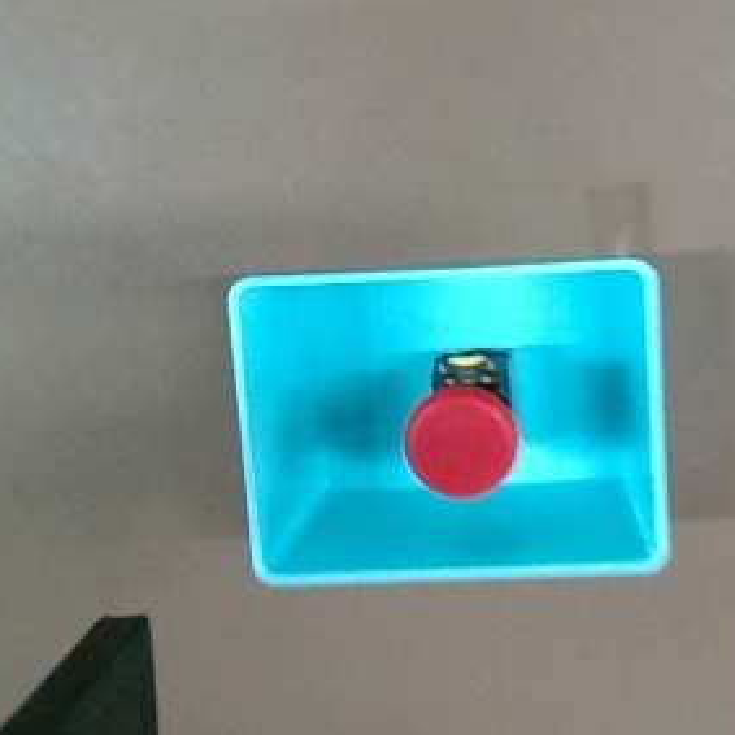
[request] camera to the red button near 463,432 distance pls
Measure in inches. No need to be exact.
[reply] 13
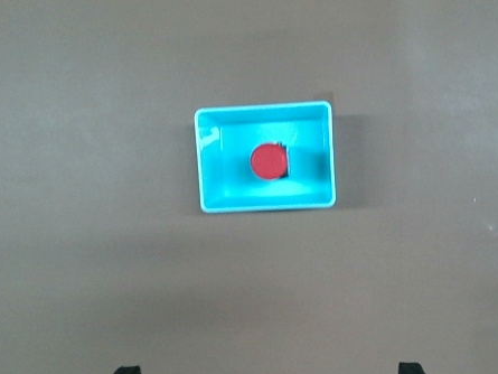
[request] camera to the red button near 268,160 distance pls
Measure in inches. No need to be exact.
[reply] 18
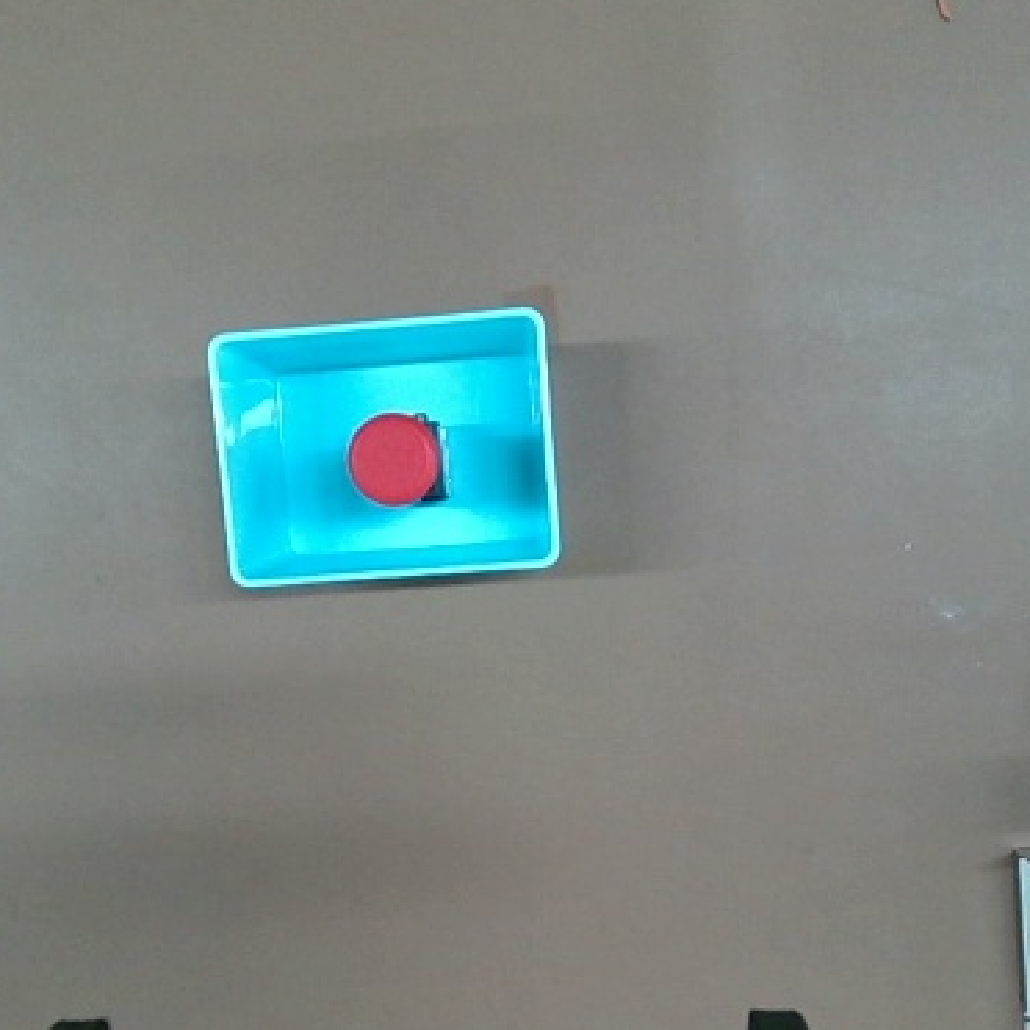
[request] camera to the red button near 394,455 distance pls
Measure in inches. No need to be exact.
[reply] 18
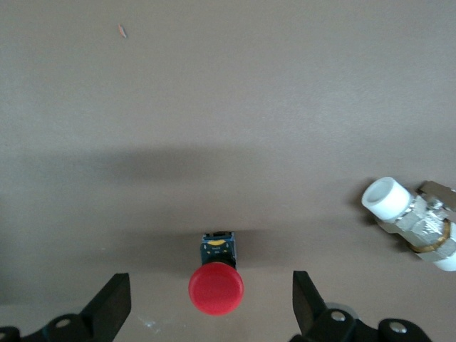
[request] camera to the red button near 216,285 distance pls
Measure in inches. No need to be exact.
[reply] 8
